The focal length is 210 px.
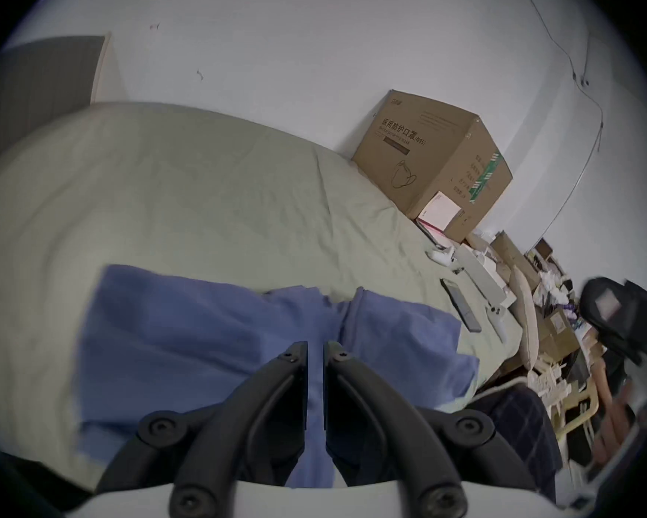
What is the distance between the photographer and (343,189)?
2.008ft

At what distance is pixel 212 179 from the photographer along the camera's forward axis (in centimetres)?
32.5

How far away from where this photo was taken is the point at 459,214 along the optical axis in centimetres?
83.8

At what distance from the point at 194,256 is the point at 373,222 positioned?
0.42 meters

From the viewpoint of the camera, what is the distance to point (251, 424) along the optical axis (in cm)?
4.8

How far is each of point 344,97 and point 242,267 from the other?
3.607 feet

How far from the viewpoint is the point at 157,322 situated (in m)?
0.13

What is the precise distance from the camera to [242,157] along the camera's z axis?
449 mm

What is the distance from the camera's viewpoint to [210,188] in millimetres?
303

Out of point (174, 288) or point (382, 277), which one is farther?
point (382, 277)

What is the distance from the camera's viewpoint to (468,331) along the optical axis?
15.11 inches

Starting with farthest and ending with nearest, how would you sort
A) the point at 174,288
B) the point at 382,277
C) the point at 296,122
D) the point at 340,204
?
the point at 296,122 → the point at 340,204 → the point at 382,277 → the point at 174,288

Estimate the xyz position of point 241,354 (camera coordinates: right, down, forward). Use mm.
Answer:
(-68, 80, 157)

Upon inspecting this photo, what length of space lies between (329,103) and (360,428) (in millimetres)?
1205

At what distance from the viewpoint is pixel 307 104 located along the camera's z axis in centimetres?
87.4

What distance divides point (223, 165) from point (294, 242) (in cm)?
24.7

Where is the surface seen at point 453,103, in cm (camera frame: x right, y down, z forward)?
(87.7, -102.0, 97.1)

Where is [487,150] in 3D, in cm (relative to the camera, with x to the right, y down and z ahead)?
(67.1, -43.5, 61.2)

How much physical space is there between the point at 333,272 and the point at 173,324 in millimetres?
214

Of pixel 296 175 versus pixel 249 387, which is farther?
pixel 296 175

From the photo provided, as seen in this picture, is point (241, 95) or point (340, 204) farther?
point (241, 95)

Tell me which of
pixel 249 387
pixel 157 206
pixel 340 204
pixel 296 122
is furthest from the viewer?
pixel 296 122

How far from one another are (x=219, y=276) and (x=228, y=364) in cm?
9.5
